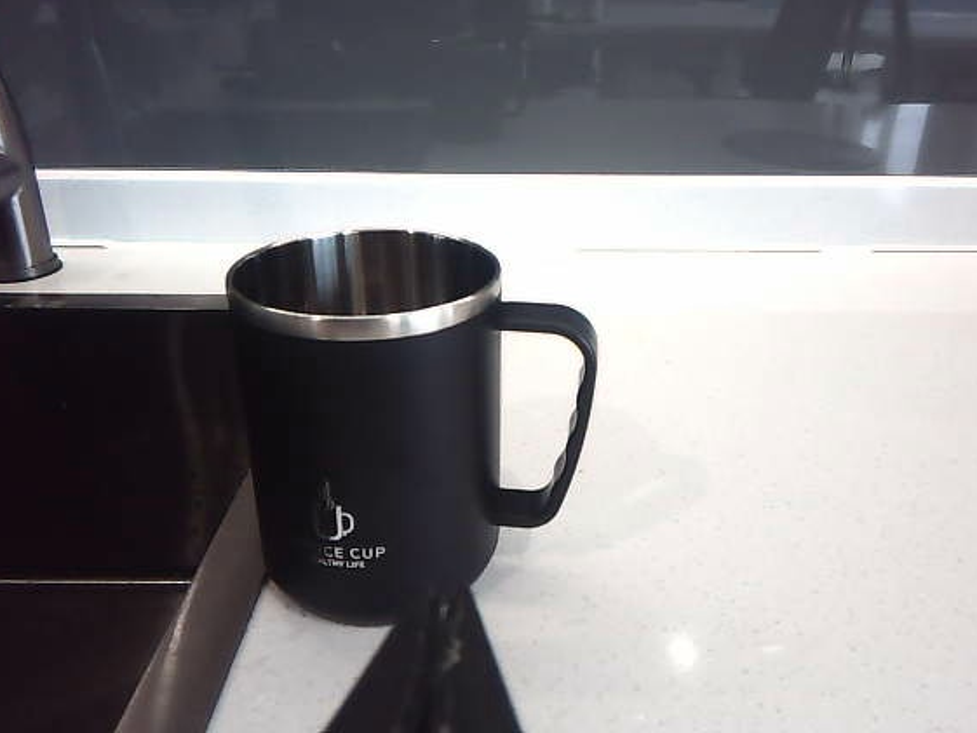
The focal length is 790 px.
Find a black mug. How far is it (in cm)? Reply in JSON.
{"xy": [373, 439], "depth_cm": 22.4}
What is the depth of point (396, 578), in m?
0.24
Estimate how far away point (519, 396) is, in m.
0.40
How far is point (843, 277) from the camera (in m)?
0.58
